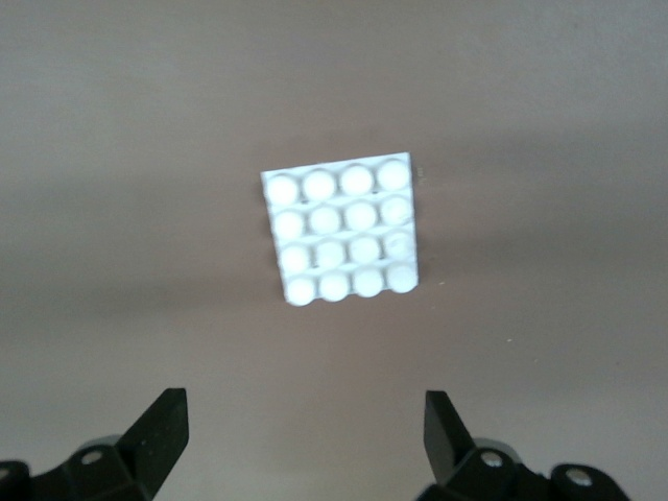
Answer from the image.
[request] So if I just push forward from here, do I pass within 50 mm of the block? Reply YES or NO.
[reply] NO
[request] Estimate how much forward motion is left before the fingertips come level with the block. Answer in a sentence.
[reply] The along-axis distance from the fingertips to the block works out to 214 mm.
